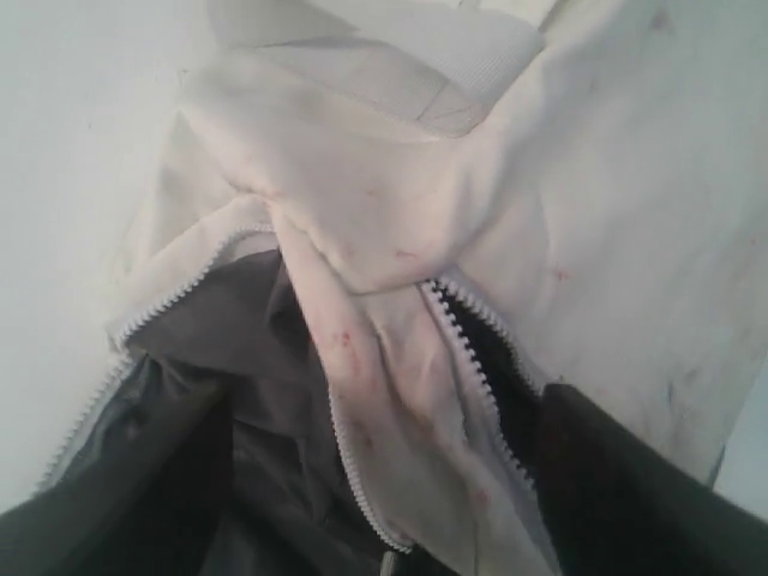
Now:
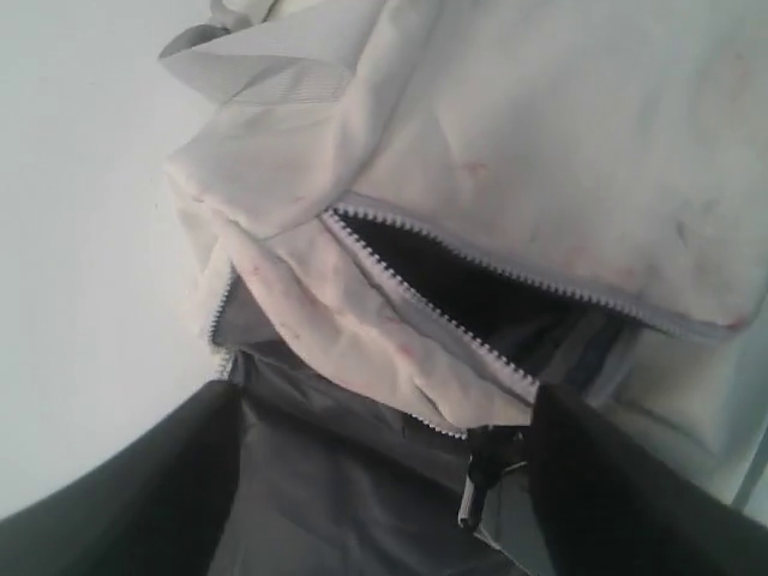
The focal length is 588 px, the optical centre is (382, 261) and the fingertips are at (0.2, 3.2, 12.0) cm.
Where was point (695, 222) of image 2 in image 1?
[681, 389]
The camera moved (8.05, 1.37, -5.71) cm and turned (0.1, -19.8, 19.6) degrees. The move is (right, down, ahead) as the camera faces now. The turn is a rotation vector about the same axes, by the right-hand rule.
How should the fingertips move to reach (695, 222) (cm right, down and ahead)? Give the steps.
Match in image 1: (681, 389)
Lens distortion: small
With the camera's turn undone = (681, 389) rotated by (-0.1, 19.8, -19.6) degrees = (1043, 247)
Parallax in x = 1043 - 695 = 348 px
Pixels from centre = 1043 - 382 = 661 px
Depth = (focal length * move right - pixels from centre * move ahead) / parallax = (588 * 8.05 - 661 * (-5.71)) / 348 = (4733.4 - (-3774.31)) / 348 = 8507.71 / 348 = 24.4 cm
Right of the camera: about 12.8 cm
Down from the camera: about -1.6 cm
From the fingertips = (right, down, depth) - fingertips = (12.8, -1.6, 24.4) - (0.2, 3.2, 12.0) = (12.6, -4.8, 12.4) cm
Between the fingers? no
